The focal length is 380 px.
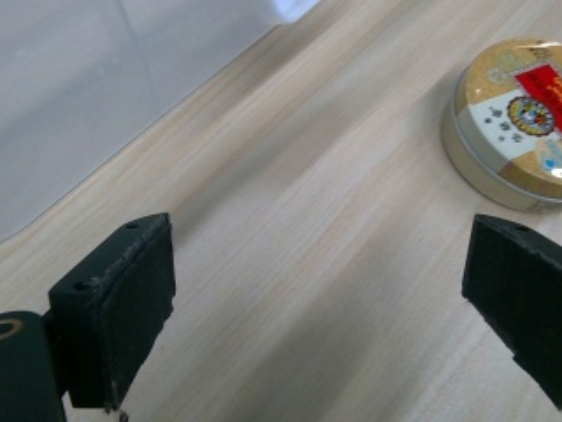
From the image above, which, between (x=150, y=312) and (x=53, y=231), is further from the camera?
(x=53, y=231)

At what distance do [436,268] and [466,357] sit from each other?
3.2cm

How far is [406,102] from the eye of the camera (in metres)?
0.169

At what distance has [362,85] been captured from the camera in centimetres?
17.1

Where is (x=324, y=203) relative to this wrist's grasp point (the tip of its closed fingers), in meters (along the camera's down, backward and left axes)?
(-0.010, -0.036, -0.005)

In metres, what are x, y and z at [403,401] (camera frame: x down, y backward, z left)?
(0.062, -0.123, -0.040)

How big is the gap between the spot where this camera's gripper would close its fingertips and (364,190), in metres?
0.047

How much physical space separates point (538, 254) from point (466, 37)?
153 millimetres

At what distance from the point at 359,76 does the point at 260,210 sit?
80 millimetres

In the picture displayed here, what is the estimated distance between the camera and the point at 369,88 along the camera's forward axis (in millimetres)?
171

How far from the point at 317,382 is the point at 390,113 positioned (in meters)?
0.114

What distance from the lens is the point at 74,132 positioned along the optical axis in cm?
15.5

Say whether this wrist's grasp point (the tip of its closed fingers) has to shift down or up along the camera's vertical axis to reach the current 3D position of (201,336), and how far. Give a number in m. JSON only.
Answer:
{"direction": "down", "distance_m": 0.036}

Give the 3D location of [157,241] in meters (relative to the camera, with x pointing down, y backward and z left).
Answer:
(0.007, -0.084, 0.027)

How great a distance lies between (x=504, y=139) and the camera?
0.437ft

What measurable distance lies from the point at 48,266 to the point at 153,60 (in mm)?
98

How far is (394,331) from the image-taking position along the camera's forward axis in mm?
131

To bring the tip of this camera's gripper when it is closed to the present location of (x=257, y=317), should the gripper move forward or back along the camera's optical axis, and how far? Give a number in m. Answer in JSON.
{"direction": "forward", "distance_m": 0.019}

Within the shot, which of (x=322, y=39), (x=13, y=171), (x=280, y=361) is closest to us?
(x=280, y=361)

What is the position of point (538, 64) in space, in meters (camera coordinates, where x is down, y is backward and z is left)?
(-0.058, -0.148, -0.102)

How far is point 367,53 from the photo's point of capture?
17.9 centimetres

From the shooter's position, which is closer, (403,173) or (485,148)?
(485,148)

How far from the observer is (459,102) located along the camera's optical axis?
14.6cm

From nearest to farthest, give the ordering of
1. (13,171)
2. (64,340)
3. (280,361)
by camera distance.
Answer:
(64,340)
(280,361)
(13,171)

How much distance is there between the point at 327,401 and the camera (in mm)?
122

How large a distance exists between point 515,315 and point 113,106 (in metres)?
0.160
